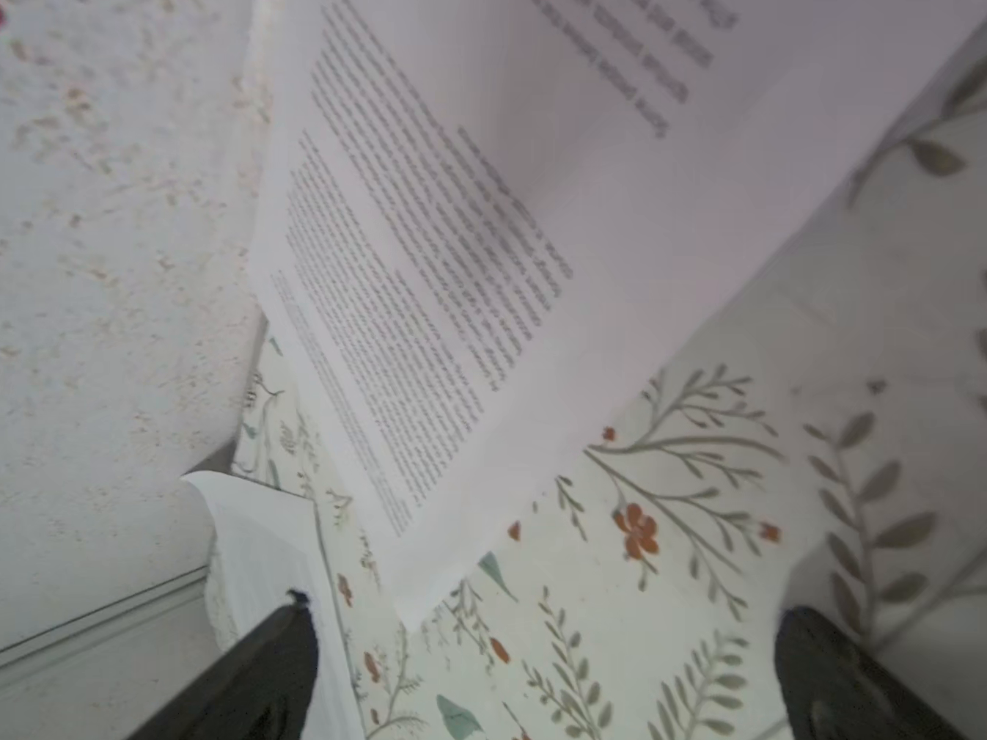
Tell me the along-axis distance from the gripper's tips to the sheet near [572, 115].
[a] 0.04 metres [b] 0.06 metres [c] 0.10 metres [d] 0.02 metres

[b]

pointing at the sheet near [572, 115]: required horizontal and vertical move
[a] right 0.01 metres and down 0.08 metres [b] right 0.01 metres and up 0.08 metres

[b]

